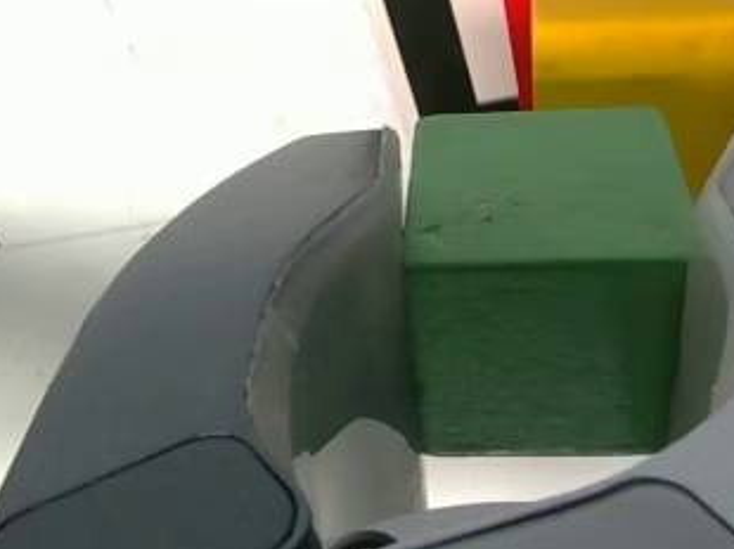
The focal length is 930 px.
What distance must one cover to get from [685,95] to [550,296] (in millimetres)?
81

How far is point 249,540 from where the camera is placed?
0.224 ft

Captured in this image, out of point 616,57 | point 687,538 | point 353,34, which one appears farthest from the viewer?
point 353,34

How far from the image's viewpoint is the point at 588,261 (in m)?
0.103

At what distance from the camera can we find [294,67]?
269mm

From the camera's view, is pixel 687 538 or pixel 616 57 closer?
pixel 687 538

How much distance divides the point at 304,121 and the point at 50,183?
3.66 inches

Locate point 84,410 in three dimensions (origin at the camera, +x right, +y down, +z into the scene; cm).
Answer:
(-2.4, 1.2, 8.1)

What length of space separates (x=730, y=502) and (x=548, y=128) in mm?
74

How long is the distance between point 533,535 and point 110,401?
0.128ft

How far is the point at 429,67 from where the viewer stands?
0.859 feet

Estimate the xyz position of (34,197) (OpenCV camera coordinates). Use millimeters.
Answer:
(-113, -26, 316)

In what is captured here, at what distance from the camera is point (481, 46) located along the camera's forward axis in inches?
10.05

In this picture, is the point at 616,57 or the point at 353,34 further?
the point at 353,34

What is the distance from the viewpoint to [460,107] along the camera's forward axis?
269 millimetres

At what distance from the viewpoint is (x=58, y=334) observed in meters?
0.357

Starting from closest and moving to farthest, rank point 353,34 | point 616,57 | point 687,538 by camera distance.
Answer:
point 687,538, point 616,57, point 353,34

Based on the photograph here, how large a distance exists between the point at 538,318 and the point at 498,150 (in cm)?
2.7

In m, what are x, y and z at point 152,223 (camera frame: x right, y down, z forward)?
(-0.072, -0.017, 0.315)

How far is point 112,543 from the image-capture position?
70mm

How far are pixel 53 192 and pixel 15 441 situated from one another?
0.468ft

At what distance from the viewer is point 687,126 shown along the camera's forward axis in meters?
0.172
